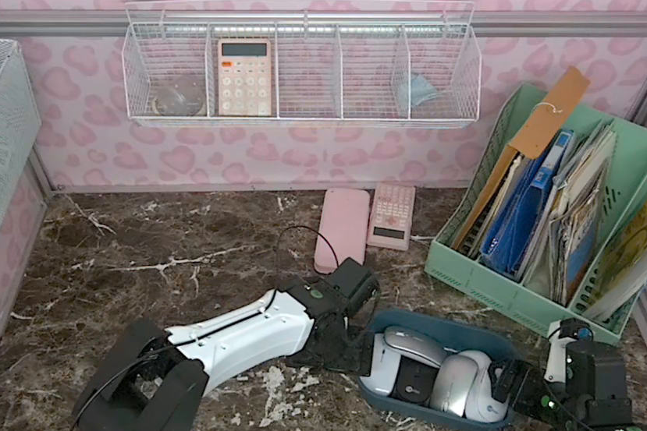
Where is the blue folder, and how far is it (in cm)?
(513, 220), 96.1 cm
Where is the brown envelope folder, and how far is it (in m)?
(543, 131), 0.845 m
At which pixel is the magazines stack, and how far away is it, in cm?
(577, 193), 89.7 cm
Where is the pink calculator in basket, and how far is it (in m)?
(243, 65), 0.956 m
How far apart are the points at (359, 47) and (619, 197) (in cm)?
53.3
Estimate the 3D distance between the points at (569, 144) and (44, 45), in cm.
91.7
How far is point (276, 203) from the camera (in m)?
1.213
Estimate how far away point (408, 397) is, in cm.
90.2
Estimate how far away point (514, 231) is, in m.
0.997
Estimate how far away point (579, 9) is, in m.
0.977
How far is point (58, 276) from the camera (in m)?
1.097
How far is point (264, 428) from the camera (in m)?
0.905
